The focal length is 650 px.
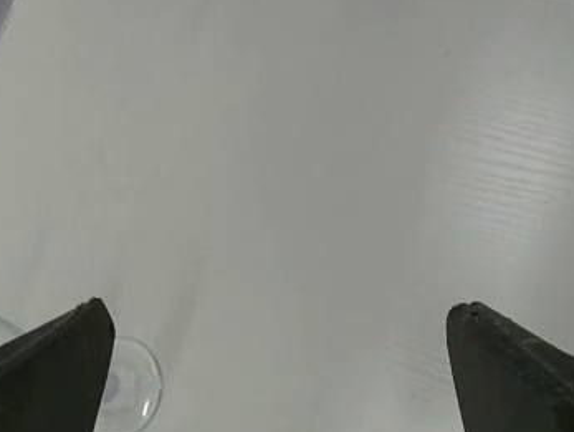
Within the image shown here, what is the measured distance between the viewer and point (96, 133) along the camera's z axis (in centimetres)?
51.2

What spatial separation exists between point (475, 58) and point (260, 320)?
0.728 ft

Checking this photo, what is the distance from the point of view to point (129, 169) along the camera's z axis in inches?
19.38

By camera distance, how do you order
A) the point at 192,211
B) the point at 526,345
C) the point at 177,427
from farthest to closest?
the point at 192,211
the point at 177,427
the point at 526,345

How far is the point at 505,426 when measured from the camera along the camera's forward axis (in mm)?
109

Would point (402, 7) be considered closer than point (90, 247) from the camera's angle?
Yes

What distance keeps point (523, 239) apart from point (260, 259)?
169 mm

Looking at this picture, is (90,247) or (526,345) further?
(90,247)

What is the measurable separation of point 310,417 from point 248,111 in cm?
21.7

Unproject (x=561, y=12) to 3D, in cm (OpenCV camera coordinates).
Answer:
(17.5, -13.0, 41.2)

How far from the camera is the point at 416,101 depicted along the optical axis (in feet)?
1.412

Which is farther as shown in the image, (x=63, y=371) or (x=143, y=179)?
(x=143, y=179)

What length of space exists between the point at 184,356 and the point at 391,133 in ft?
0.672

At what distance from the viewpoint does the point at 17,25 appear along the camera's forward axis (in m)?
0.570

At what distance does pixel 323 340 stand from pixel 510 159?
162 millimetres

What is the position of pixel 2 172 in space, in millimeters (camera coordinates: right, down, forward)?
(-233, -35, 534)

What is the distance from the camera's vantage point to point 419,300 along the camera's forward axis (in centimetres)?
39.7

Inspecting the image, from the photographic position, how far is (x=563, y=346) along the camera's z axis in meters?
0.364

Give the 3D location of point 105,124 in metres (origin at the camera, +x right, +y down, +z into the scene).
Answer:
(-0.142, -0.071, 0.510)

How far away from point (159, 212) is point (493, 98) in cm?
24.4

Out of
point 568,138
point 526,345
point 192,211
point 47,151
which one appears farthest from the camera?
point 47,151

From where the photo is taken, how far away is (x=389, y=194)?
0.420 metres

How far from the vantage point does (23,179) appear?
525mm
